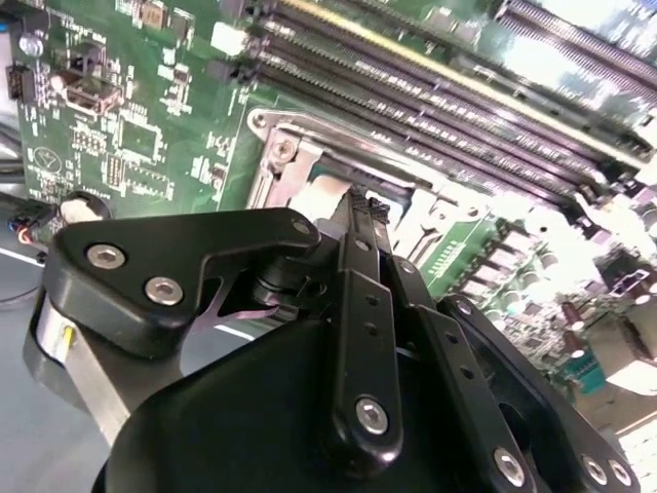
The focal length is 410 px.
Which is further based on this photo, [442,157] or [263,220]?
[442,157]

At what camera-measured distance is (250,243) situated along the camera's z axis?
9.6cm

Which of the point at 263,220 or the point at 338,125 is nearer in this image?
the point at 263,220

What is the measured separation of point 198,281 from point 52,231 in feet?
0.576

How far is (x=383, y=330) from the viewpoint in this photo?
0.275ft

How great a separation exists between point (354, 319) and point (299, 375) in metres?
0.016

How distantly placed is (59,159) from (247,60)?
0.106m

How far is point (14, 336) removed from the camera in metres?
0.183

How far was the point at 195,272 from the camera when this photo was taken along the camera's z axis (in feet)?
0.261

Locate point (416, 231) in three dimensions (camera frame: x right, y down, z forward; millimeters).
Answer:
(38, -5, 174)

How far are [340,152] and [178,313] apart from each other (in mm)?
105

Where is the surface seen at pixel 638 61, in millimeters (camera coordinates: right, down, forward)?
(94, -56, 122)

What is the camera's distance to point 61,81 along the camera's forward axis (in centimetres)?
14.5

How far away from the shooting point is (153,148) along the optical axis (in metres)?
0.171

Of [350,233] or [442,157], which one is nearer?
[350,233]

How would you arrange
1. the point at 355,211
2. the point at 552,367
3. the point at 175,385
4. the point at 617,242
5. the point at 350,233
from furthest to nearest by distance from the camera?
1. the point at 552,367
2. the point at 617,242
3. the point at 355,211
4. the point at 350,233
5. the point at 175,385

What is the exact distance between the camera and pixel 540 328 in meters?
0.208

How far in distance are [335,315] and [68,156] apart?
0.158 m

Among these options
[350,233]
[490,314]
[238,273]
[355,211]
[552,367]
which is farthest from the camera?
[552,367]

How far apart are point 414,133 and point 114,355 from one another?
4.81 inches

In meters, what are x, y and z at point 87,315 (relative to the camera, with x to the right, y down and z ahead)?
(-0.041, 0.012, 0.069)

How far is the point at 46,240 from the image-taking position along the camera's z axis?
212 mm

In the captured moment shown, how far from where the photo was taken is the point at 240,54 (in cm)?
13.0
